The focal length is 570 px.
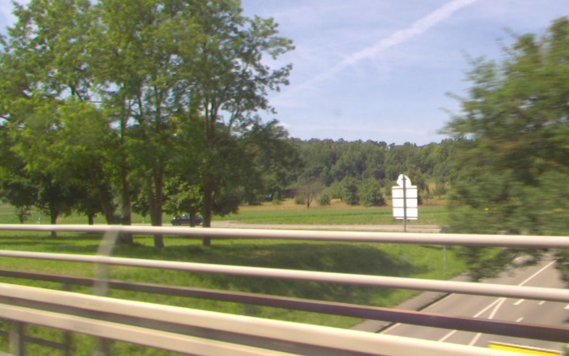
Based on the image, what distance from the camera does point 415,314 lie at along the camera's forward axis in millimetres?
28960

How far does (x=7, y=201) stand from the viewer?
51.3 meters

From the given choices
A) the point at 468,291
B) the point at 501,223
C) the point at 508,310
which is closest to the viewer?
the point at 501,223

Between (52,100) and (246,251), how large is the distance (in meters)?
13.6

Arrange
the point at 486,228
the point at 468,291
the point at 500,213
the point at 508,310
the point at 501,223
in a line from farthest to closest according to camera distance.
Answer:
the point at 468,291 → the point at 508,310 → the point at 500,213 → the point at 486,228 → the point at 501,223

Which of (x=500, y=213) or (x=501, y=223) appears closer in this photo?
(x=501, y=223)

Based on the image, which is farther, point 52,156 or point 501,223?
point 52,156

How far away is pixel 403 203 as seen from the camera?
4821cm

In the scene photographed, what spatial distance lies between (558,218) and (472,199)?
2.90 m

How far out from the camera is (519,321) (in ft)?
84.8

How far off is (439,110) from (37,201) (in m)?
44.6

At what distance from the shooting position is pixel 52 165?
104ft

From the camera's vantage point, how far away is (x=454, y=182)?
13067mm

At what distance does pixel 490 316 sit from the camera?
27149mm

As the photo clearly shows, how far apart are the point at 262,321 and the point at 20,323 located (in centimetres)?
2123

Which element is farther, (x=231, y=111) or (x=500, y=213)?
(x=231, y=111)

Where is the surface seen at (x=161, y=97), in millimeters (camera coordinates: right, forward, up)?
(-6397, 32520, 4117)

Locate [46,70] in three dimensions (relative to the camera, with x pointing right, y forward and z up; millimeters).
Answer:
(-13052, 35286, 5769)

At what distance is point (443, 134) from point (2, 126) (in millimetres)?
27370

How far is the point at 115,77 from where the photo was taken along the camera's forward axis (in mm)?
32406

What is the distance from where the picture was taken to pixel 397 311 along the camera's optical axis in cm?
2938

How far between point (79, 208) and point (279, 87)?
3413 centimetres

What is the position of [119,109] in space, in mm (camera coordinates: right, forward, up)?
(-7454, 28476, 2998)
